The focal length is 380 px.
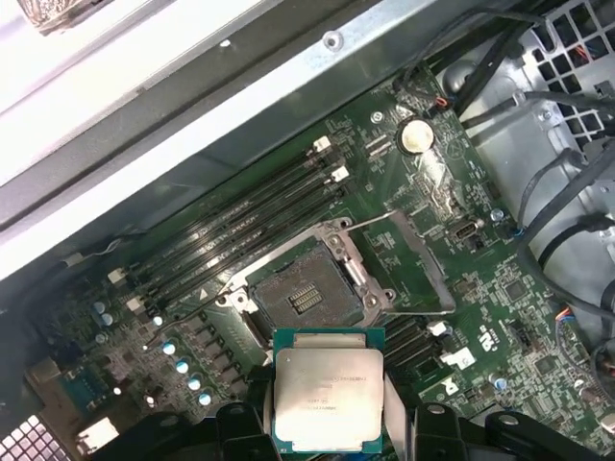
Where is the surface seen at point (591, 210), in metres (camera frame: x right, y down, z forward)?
(0.198, -0.017, 0.262)

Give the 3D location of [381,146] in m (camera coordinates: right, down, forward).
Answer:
(0.048, -0.057, 0.243)

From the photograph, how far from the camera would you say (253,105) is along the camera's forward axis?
0.094 m

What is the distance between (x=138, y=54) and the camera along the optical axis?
25.7 centimetres

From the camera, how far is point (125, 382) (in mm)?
256

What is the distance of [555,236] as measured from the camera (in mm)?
258

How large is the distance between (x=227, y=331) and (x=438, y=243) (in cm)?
15.3

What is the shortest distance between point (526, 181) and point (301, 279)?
0.170 meters

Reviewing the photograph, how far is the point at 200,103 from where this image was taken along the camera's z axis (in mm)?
93

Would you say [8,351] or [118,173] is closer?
[118,173]

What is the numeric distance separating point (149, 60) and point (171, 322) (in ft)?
0.584

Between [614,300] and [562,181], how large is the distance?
0.085 m

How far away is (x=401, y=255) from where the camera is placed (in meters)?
0.252

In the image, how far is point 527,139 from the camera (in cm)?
25.9

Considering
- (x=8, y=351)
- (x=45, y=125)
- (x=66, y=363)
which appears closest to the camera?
(x=8, y=351)

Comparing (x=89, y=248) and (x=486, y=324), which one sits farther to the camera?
(x=486, y=324)

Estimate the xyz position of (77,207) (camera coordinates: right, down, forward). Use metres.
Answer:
(-0.058, -0.007, 0.094)

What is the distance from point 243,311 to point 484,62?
0.743 feet

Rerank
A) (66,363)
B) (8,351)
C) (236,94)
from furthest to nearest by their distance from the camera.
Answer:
(66,363) > (8,351) > (236,94)

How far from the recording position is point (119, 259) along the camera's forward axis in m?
0.245

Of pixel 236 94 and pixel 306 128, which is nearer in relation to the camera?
pixel 236 94

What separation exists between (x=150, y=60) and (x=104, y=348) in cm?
19.8

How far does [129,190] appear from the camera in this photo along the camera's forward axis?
0.312ft
